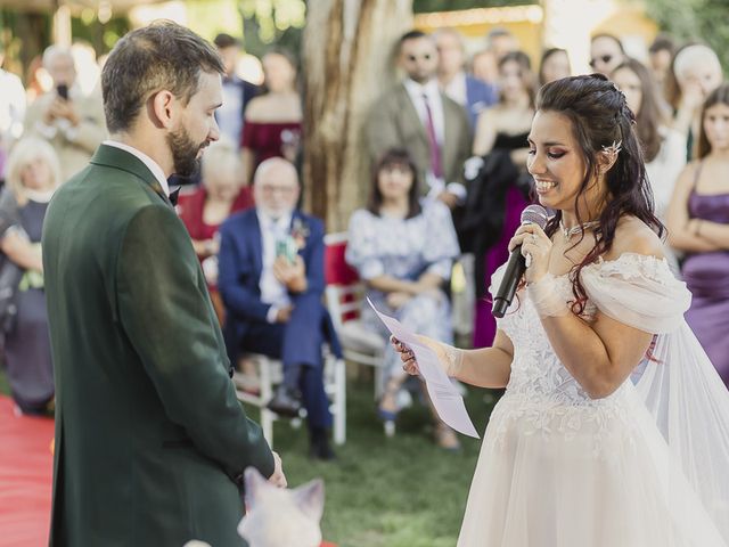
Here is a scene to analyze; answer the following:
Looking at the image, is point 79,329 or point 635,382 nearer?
point 79,329

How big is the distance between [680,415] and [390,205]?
12.1ft

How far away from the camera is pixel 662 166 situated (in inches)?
227

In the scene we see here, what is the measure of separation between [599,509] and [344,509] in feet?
8.31

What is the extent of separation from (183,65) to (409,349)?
923 mm

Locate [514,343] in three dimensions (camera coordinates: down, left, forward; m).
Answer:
(0.18, -0.39, 2.74)

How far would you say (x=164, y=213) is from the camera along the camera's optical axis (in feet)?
6.75

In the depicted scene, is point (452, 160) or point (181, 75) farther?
point (452, 160)

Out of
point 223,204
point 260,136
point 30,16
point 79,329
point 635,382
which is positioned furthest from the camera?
point 30,16

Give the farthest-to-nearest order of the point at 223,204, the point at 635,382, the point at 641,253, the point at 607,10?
the point at 607,10
the point at 223,204
the point at 635,382
the point at 641,253

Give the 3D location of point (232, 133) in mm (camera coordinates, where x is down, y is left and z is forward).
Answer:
(-1154, 1088, 8695)

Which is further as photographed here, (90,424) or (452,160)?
(452,160)

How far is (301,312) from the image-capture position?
575 centimetres

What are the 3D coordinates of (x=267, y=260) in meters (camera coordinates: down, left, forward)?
(-0.07, 0.55, 5.95)

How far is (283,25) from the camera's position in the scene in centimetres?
1964

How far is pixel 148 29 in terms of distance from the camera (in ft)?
6.98

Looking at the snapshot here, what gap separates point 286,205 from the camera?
19.4 ft

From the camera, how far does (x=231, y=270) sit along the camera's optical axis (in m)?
5.84

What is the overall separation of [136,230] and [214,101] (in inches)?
13.9

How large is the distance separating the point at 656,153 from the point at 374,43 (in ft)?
8.07

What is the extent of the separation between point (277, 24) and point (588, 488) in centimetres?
1703

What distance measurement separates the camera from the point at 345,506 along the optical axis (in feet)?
16.5

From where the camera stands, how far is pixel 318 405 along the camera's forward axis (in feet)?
18.7
